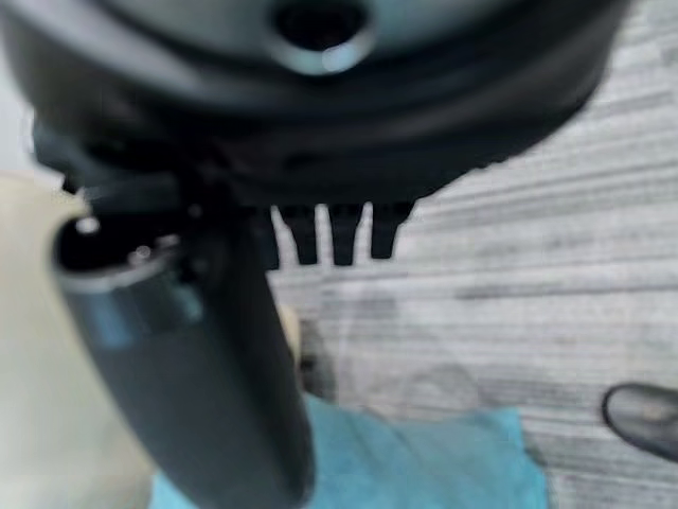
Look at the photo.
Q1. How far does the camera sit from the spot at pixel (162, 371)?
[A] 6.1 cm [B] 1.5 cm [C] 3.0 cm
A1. A

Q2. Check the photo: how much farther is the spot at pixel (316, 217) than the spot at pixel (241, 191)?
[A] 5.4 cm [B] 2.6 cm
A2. A

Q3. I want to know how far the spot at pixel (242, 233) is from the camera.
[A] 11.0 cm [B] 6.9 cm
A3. B

